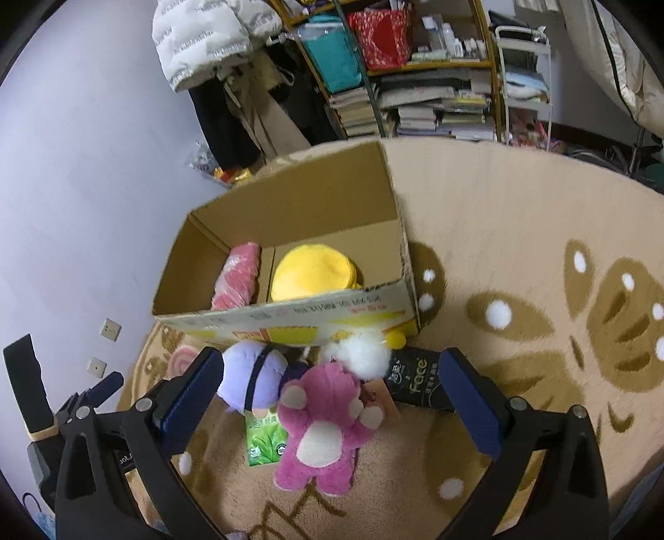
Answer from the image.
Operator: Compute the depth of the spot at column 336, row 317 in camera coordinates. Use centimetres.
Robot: 17.8
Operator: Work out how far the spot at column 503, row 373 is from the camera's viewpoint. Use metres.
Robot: 0.171
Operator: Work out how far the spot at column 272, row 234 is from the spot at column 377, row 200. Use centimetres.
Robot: 14.0
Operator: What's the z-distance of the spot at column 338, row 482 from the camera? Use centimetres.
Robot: 15.5
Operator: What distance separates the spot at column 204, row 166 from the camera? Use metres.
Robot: 0.984
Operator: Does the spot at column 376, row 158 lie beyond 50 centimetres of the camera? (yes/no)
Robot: no
